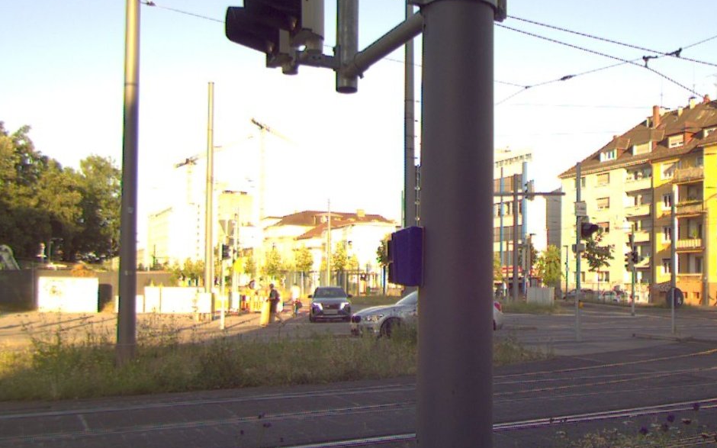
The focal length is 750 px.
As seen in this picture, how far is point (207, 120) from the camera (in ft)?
120

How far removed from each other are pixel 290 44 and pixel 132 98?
9.78 m

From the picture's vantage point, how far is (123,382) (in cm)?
1019

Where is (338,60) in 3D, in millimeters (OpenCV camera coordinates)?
(-84, -735, 3603)

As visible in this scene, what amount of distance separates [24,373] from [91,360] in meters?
1.85

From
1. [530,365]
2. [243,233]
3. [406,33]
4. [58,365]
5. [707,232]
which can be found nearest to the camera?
[406,33]

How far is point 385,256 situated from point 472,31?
2.59ft

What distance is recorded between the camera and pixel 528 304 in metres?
40.5

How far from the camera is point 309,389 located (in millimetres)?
9765

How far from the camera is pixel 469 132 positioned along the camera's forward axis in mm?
2525

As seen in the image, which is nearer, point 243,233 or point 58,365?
point 58,365

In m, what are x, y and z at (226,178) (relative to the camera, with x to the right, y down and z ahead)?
(-6.11, -2.07, 36.67)

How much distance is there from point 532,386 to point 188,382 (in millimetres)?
4651

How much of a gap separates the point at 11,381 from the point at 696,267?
69333 mm

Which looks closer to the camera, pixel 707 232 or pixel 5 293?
pixel 5 293

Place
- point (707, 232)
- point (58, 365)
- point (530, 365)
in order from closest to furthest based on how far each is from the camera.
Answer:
point (58, 365) → point (530, 365) → point (707, 232)

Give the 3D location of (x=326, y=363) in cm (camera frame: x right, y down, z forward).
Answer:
(-47, 201, 1130)

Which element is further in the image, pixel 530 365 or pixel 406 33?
pixel 530 365

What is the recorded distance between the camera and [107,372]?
10281mm

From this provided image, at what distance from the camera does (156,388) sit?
9.95 meters

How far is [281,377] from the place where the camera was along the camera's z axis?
10918 millimetres

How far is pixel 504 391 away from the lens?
9521 millimetres

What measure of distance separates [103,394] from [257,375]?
2.17m
